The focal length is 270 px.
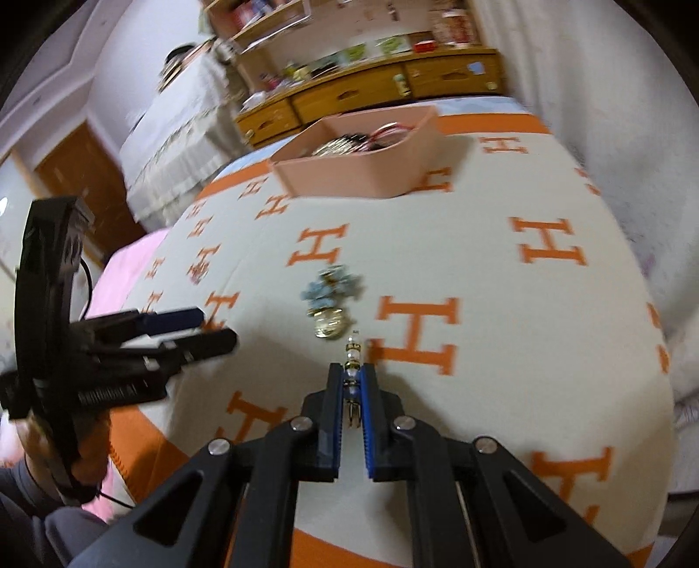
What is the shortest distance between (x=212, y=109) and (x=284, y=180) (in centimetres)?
130.1

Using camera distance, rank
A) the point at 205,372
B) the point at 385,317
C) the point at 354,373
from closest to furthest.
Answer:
the point at 354,373, the point at 385,317, the point at 205,372

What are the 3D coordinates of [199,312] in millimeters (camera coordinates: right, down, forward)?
(-130, 9, 203)

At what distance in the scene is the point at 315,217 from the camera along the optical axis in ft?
0.794

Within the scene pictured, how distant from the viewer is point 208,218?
373 mm

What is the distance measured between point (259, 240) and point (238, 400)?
16.5cm

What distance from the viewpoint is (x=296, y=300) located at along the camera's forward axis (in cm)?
18.6

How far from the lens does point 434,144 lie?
221 mm

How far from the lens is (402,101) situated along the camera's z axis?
783mm

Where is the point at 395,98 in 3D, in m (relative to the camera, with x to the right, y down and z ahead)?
(0.166, -0.755, 0.775)

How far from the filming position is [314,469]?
0.062m

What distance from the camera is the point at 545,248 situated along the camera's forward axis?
13.4 cm

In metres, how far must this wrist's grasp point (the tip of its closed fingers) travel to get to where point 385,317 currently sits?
0.040

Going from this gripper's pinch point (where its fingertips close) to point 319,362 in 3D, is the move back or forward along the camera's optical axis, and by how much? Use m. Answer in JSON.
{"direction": "forward", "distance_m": 0.021}

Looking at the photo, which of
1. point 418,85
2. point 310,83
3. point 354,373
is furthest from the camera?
point 310,83

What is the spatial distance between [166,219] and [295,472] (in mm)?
2183

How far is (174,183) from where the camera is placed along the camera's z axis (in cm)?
131.5

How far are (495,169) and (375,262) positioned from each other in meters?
0.147

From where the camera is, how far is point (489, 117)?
26.1cm

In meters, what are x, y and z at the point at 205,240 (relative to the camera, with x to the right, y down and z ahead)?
(-0.200, -0.084, 0.323)

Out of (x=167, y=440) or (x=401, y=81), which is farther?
(x=401, y=81)

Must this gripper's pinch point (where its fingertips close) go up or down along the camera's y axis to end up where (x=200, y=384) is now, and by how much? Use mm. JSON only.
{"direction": "down", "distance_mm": 28}

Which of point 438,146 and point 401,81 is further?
point 401,81

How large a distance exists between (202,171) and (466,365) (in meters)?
1.592

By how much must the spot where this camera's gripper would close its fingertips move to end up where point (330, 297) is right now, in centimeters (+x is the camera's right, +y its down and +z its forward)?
(-1.4, -3.9, 3.9)

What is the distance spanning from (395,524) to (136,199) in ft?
8.339

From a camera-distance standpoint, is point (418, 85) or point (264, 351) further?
point (418, 85)
